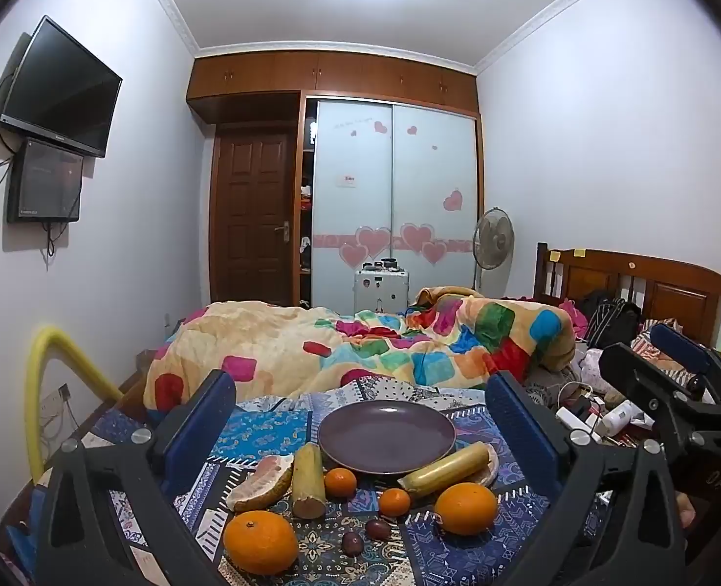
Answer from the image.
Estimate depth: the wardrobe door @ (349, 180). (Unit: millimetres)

2203 mm

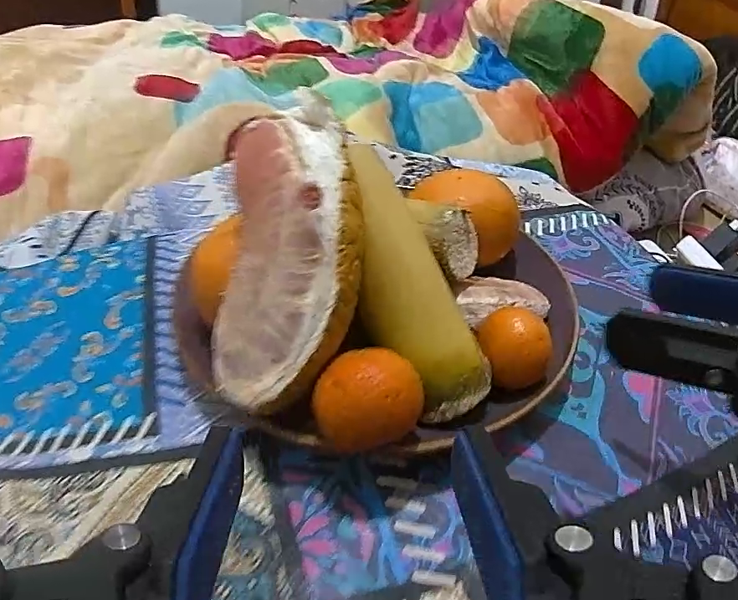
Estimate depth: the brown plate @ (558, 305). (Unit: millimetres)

242 mm

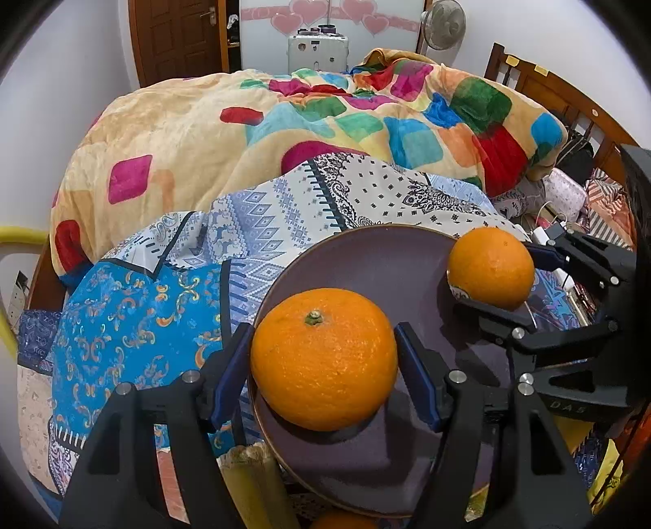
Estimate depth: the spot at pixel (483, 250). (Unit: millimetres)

126 mm

